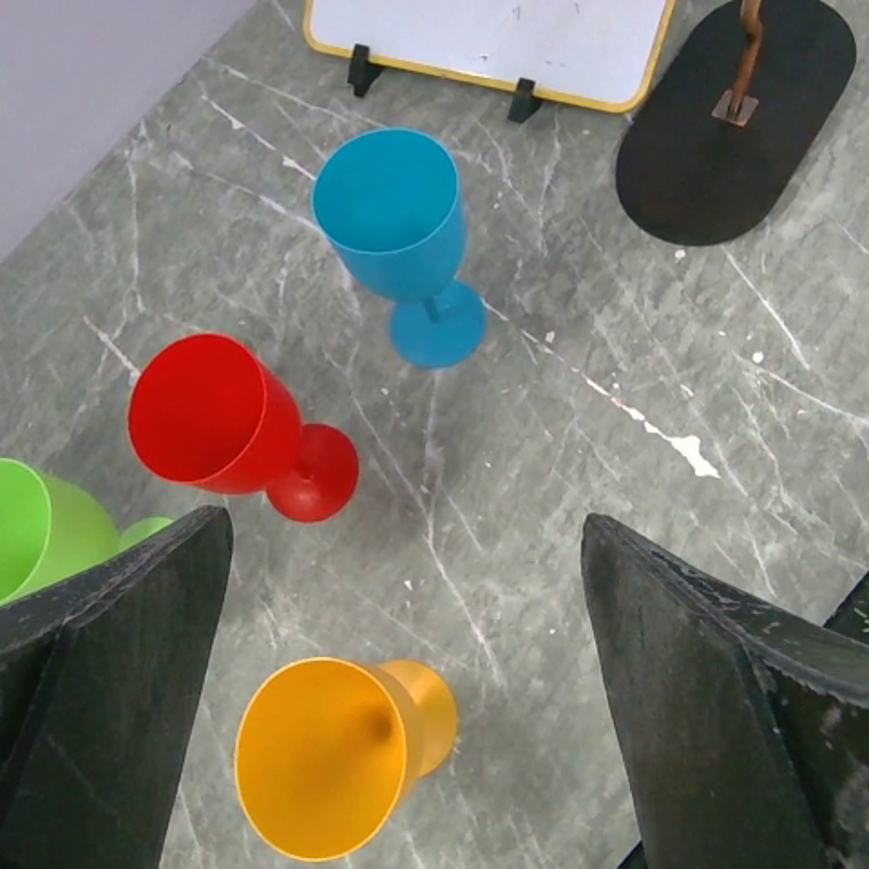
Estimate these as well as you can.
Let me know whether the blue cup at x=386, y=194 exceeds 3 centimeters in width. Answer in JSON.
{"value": true}
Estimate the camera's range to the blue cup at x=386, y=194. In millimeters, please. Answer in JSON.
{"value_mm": 444}
